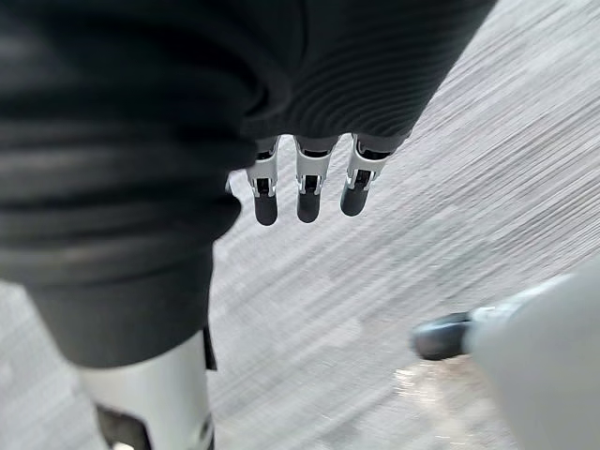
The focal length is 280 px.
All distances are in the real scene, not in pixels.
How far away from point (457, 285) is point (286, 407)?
405 mm

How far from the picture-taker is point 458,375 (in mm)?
487

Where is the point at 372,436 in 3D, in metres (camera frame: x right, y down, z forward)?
(0.144, 0.360, 0.511)

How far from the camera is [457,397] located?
1.582 ft

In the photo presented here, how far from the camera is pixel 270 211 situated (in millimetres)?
176

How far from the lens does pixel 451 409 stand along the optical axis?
0.481m

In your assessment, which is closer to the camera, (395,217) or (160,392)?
(160,392)

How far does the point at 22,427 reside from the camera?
2.680ft

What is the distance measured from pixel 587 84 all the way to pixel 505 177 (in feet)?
0.741

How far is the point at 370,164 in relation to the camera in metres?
0.133

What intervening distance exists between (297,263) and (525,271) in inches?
16.10

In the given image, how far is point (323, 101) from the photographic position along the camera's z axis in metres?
0.067

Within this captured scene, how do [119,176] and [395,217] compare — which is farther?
[395,217]

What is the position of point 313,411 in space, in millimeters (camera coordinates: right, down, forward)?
(40, 338, 549)

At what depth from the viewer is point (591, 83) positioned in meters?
0.498

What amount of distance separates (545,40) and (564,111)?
153 millimetres

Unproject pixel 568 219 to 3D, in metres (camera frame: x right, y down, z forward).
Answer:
(0.473, -0.030, 0.481)

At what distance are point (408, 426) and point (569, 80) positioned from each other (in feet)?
2.284

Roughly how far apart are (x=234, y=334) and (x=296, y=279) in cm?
18.6

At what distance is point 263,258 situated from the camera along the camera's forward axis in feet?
2.084

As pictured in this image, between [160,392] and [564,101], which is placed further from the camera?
[564,101]
